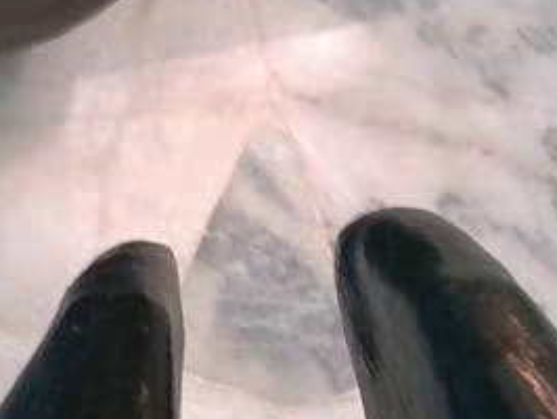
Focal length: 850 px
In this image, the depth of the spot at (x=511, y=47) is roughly 81 cm.
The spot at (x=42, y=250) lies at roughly 64 cm from the camera.
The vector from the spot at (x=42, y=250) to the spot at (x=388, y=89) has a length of 33 cm.
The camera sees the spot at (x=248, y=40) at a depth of 71 cm.
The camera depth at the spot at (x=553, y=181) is 82 cm.
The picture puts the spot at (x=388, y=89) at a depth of 76 cm.
